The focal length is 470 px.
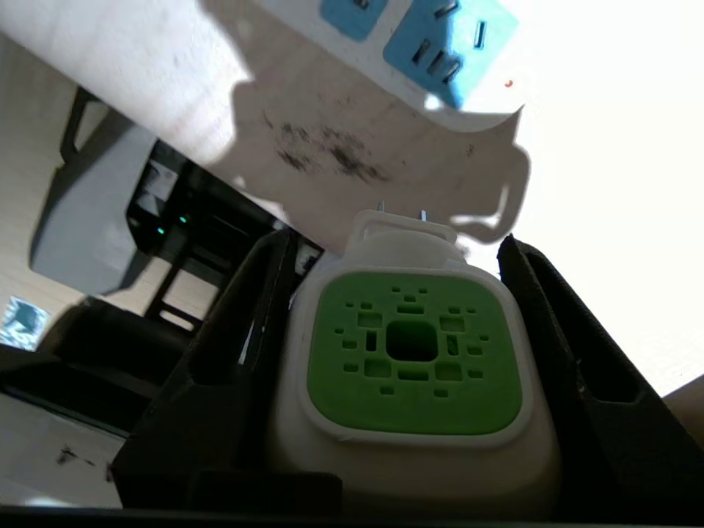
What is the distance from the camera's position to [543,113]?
19.5cm

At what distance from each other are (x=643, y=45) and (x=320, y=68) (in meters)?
0.127

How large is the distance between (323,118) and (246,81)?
35 mm

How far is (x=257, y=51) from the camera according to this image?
0.627 feet

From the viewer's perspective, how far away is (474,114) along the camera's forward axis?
7.73 inches

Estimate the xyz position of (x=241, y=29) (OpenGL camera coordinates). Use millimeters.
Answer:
(-44, 93, -188)

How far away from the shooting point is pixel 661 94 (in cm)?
19.0

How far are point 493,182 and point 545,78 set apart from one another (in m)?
0.047

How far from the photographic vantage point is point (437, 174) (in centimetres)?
21.4

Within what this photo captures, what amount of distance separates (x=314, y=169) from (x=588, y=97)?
0.118 metres

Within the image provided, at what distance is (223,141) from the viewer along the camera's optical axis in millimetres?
211

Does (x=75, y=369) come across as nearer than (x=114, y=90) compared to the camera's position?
No

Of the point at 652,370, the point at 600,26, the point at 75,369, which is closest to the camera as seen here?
the point at 600,26

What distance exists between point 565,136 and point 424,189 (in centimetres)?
6.3

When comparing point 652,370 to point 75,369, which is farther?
point 75,369

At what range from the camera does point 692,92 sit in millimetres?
189

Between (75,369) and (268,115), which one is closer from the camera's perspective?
(268,115)

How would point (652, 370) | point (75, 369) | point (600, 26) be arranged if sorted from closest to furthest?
point (600, 26) → point (652, 370) → point (75, 369)

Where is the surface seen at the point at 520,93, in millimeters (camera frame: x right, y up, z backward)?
(68, 69, -192)

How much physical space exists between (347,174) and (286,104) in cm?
4.0

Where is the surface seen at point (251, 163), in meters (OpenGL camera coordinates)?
(-0.046, 0.046, -0.216)

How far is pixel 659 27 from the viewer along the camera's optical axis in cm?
18.1

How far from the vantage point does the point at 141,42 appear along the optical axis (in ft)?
0.633
